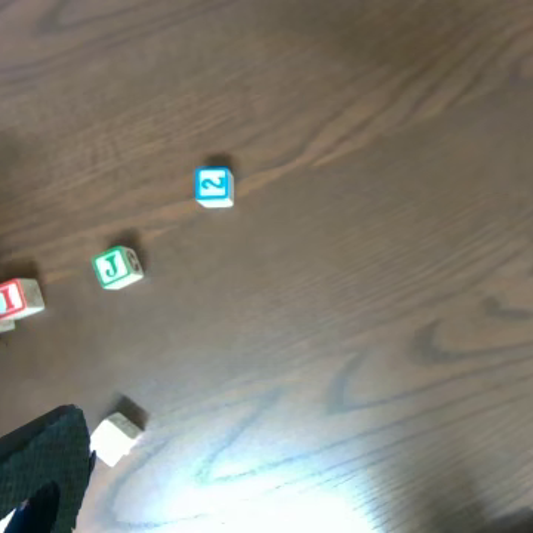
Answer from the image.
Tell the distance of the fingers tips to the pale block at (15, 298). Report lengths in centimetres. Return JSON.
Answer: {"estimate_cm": 42.7}
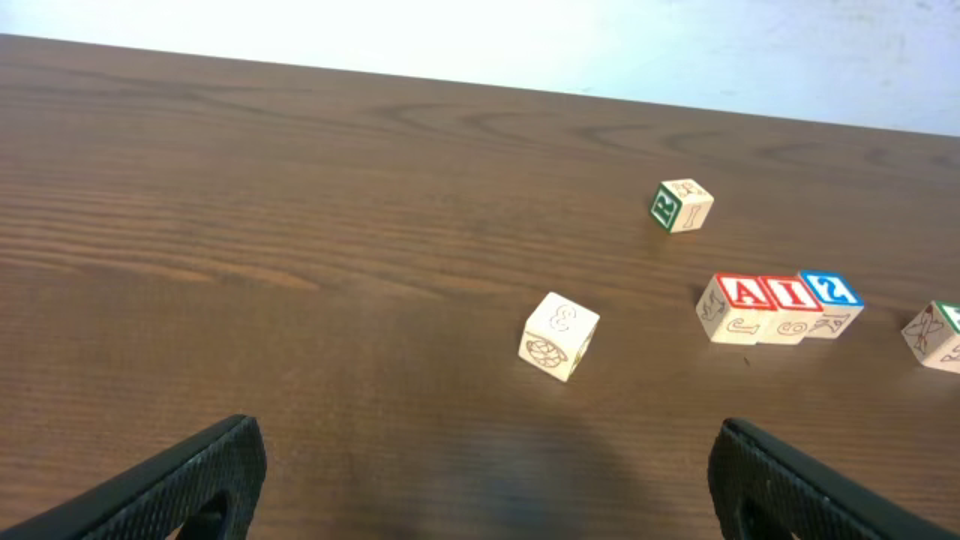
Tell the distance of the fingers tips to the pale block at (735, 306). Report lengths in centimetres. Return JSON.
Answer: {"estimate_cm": 23.4}
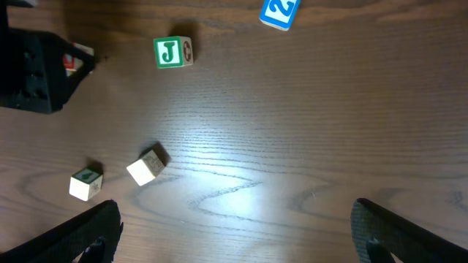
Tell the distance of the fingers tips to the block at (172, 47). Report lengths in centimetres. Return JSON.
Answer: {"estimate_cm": 19.5}
